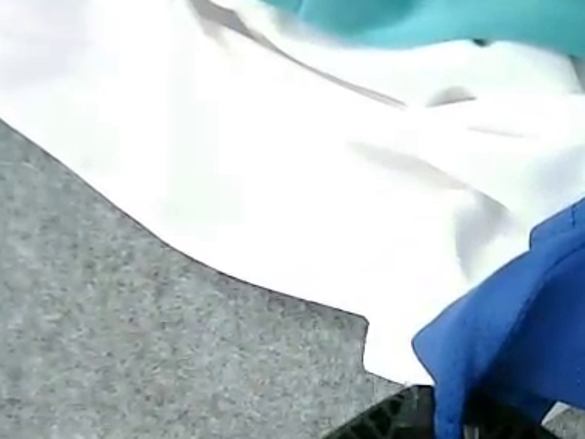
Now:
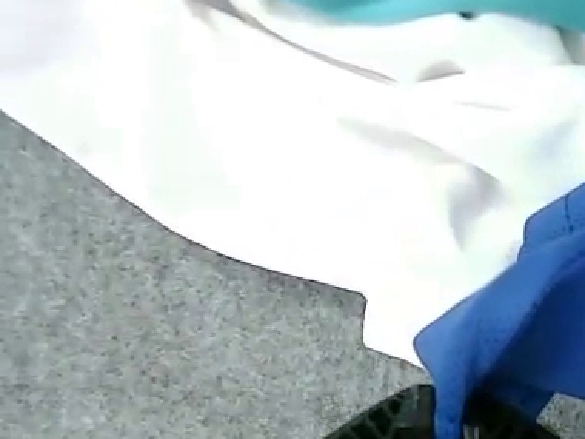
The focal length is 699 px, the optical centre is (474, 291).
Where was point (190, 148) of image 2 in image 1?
[195, 165]
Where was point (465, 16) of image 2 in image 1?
[479, 42]
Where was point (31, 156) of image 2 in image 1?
[34, 167]
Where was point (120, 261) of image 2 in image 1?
[119, 276]
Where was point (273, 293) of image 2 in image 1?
[273, 313]
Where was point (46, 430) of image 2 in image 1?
out of view
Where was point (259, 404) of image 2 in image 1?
[255, 425]
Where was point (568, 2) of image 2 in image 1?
[582, 31]
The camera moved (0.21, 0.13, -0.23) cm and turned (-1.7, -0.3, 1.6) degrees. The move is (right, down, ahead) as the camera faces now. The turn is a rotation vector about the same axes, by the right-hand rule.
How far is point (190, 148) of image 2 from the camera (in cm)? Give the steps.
Same point in image 1: (195, 165)
Lens distortion: small
Without the rotation = (195, 165) rotated by (1.7, 0.3, -1.6) degrees = (194, 152)
Shift in x = 194 − 190 = 4 px, too small to triangulate
Estimated depth ≈ 16.7 cm
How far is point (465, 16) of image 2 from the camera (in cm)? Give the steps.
Same point in image 1: (479, 42)
Lens distortion: small
Without the rotation = (479, 42) rotated by (1.7, 0.3, -1.6) degrees = (475, 18)
Shift in x = 475 − 465 = 10 px
Pixels from centre = 475 − 474 = 1 px
Depth = (focal length × move right − pixels from centre × move ahead) ÷ shift = (699 × 0.21 − 1 × (-0.23)) ÷ 10 = (146.79 − (-0.23)) ÷ 10 = 147.02 ÷ 10 = 14.7 cm
